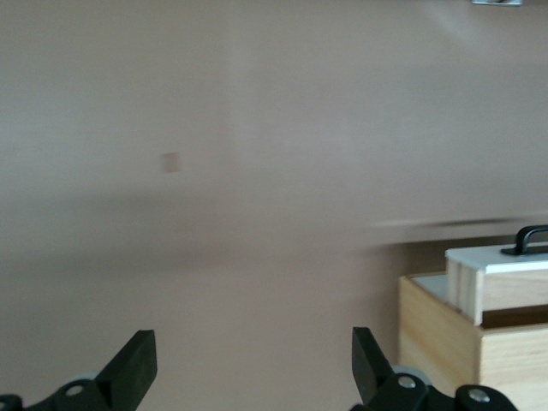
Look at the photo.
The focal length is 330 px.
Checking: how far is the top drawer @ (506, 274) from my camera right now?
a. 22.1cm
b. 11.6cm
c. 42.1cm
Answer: c
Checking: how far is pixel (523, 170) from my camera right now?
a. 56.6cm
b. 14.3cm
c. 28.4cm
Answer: a
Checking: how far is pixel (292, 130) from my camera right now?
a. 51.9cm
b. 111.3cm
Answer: a
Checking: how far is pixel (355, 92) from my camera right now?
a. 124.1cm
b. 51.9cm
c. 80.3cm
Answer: b
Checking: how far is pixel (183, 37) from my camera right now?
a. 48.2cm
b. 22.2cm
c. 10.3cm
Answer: a
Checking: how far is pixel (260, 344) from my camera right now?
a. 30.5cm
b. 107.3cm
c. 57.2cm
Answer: c
